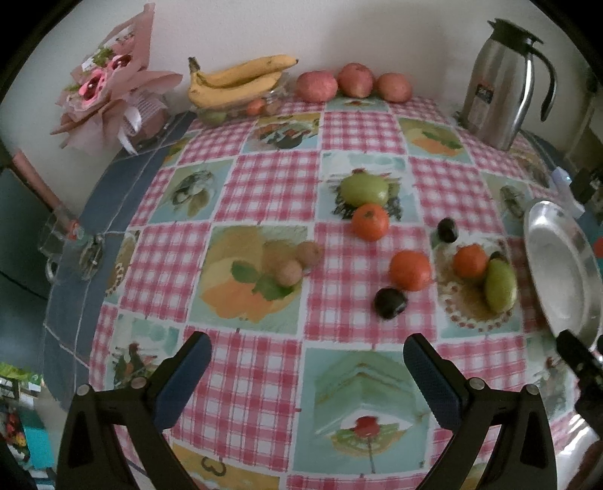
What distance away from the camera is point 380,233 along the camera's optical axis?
0.688ft

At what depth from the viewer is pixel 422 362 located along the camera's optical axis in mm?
82

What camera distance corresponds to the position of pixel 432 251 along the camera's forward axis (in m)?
0.218

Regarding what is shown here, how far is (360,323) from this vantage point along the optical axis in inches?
7.74

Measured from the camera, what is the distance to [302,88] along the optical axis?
0.339 meters

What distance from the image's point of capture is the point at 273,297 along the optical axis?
0.708 feet

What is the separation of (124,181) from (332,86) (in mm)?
457

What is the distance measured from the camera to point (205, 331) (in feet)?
0.680

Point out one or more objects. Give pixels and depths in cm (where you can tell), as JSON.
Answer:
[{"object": "plum", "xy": [391, 302], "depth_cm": 18.2}, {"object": "pink bouquet", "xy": [109, 94]}]

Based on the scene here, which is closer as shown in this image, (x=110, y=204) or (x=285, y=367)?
(x=285, y=367)

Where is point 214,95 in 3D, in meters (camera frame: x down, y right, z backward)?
(-0.307, -0.165, -0.312)

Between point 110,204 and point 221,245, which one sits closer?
point 221,245

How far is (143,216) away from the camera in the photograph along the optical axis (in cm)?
28.9

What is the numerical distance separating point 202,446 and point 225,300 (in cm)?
15.3

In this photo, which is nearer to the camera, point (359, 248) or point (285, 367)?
point (285, 367)

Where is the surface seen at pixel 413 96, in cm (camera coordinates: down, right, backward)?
(-37.3, 24.0, -36.9)

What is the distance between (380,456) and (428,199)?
0.279m

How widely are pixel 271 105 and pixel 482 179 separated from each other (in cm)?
37.4
